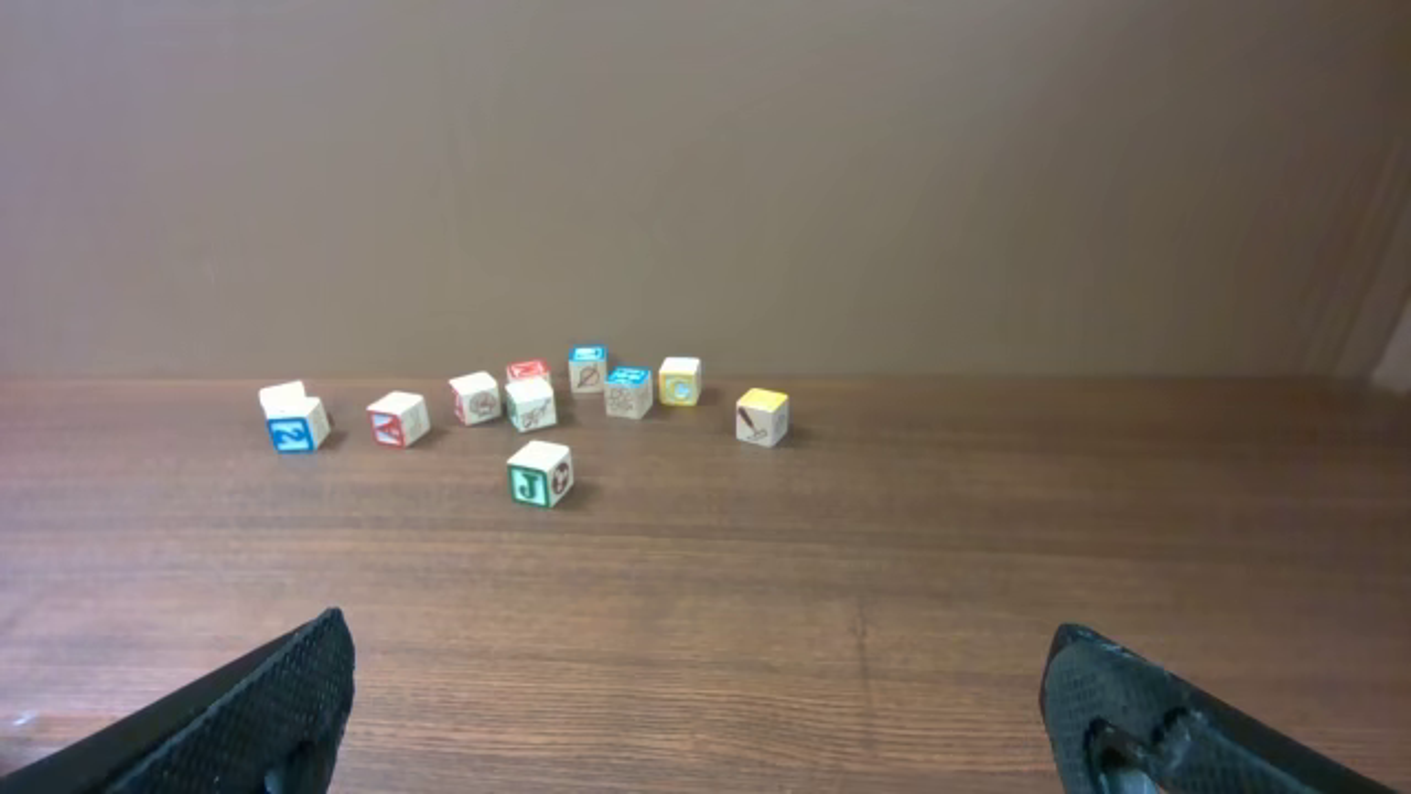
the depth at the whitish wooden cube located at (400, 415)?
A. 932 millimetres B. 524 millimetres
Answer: B. 524 millimetres
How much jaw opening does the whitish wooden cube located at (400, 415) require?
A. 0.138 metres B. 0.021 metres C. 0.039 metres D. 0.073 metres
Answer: C. 0.039 metres
